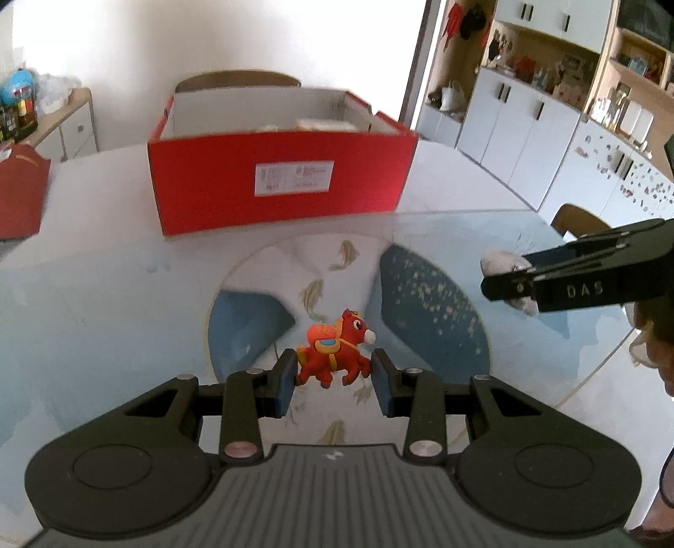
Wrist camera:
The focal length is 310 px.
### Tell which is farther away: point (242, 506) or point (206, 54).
point (206, 54)

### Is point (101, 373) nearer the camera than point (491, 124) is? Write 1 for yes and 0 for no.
1

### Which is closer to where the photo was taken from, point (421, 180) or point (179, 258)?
point (179, 258)

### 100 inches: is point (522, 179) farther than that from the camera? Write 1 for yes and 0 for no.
0

